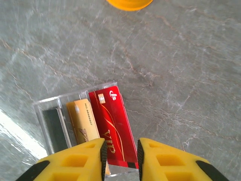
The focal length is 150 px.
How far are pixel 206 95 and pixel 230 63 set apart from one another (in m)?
0.065

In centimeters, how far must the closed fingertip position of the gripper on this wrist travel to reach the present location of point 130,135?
6.4

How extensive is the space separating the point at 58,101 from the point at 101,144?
0.155 meters

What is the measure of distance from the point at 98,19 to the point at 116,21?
0.088 feet

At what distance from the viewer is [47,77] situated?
0.211 meters

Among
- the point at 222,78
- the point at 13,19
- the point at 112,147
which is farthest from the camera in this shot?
the point at 222,78

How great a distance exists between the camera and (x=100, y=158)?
0.233 feet

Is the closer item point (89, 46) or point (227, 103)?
point (89, 46)

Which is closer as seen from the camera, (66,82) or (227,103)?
(66,82)

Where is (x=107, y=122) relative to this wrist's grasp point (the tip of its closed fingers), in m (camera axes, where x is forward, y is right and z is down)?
(0.075, -0.017, 0.002)

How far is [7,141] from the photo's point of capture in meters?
0.208

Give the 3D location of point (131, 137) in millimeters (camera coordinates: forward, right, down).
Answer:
(155, 10, 51)

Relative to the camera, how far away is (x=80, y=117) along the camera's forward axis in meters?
0.174

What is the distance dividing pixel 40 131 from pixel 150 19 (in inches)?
9.19

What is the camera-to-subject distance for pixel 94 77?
0.713 feet

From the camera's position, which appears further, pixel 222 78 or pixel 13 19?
pixel 222 78

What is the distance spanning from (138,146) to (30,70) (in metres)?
0.195

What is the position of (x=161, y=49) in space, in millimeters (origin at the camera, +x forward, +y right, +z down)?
(226, 61, -61)

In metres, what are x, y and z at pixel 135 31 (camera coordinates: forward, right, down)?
(0.222, 0.020, -0.087)

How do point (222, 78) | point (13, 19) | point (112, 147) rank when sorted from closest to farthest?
1. point (112, 147)
2. point (13, 19)
3. point (222, 78)

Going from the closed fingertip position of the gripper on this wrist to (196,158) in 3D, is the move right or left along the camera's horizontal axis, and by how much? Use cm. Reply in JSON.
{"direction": "right", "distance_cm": 3.3}

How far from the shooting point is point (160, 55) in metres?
0.226

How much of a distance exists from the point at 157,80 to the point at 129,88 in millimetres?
46

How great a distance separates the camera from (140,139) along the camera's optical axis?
8.6cm

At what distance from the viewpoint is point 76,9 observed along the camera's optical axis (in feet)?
0.699

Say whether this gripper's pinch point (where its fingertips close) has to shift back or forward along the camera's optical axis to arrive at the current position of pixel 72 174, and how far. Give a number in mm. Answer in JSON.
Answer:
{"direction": "back", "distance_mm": 36}

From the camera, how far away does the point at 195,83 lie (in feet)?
0.763
